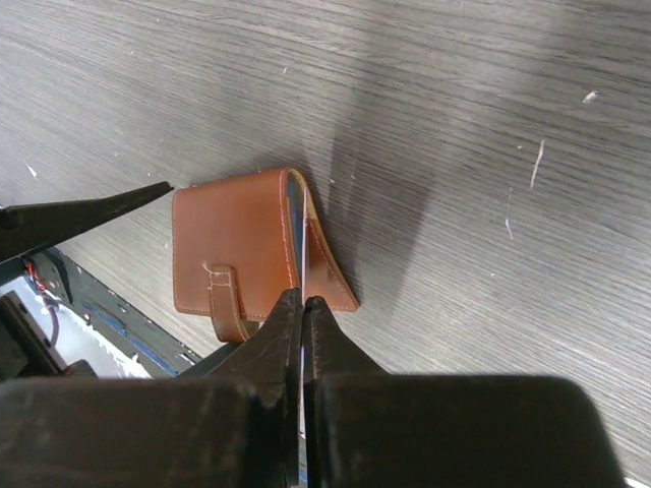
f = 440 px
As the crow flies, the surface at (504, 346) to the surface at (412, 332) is 4 centimetres.
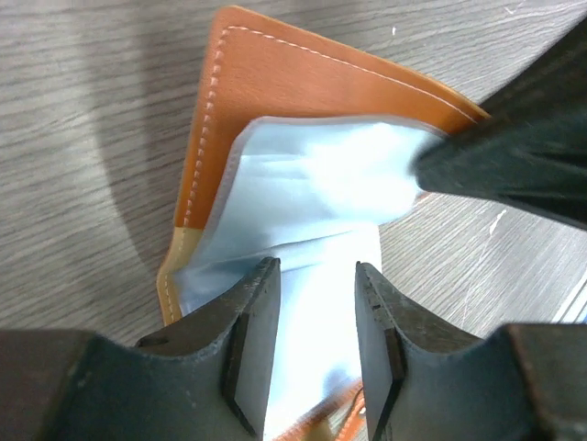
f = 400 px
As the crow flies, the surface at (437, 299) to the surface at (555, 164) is 15 centimetres.
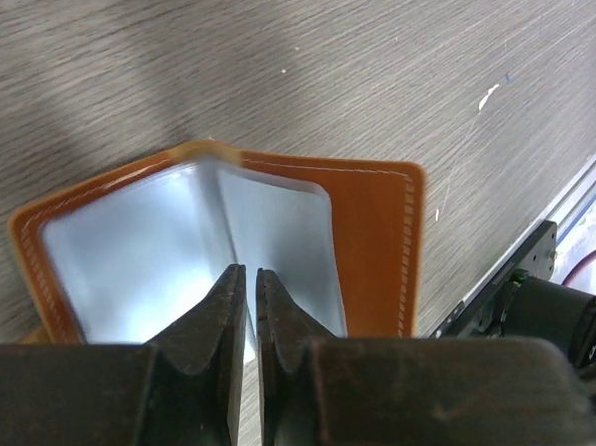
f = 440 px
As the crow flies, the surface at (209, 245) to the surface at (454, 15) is 20 centimetres.
